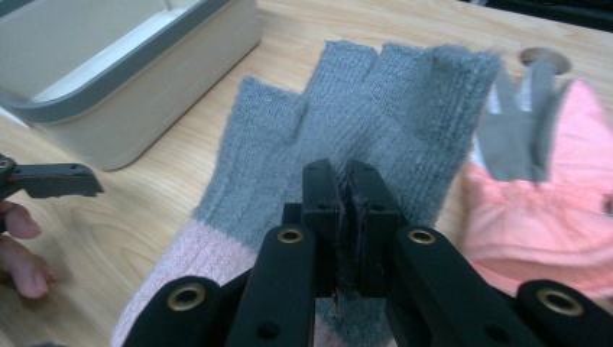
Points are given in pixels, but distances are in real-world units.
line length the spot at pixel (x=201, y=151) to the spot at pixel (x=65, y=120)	0.105 m
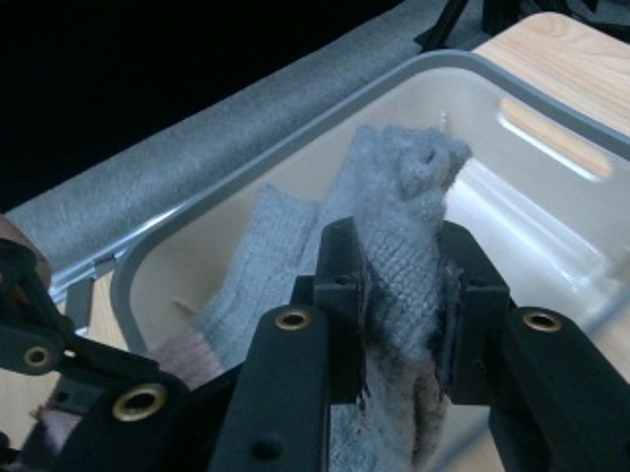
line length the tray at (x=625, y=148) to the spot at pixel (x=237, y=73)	1.156 m
